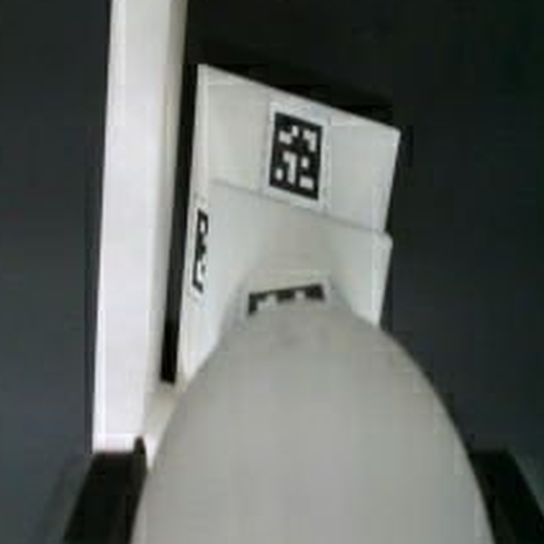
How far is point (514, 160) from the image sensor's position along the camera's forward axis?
0.584ft

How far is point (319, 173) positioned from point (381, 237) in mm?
45

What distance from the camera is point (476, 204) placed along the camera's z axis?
0.181 metres

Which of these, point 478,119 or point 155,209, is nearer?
point 155,209

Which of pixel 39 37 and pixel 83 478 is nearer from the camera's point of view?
pixel 83 478

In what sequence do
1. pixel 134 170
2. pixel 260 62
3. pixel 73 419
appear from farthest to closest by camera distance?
pixel 73 419
pixel 260 62
pixel 134 170

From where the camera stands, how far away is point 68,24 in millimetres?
167

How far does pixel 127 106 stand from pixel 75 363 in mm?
84

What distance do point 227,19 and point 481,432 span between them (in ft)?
0.532

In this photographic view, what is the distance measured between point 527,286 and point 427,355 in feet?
0.158

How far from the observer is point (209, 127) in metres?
0.163

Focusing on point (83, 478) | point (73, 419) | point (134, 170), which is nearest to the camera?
point (83, 478)

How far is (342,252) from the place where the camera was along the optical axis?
4.76 inches

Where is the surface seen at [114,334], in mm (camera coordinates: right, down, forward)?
(-63, 14, 161)

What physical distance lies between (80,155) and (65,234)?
0.072 ft

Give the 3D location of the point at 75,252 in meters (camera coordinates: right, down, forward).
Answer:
(-0.088, -0.005, 0.183)

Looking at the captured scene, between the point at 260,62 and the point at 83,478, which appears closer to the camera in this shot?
the point at 83,478

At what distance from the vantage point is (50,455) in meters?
0.200

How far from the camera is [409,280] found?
18.7cm

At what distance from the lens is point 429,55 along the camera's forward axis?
171 mm

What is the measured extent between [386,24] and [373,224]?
0.047 meters

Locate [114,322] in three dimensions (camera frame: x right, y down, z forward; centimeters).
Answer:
(-6.2, 1.1, 16.1)

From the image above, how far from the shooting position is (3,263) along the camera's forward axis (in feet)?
0.604
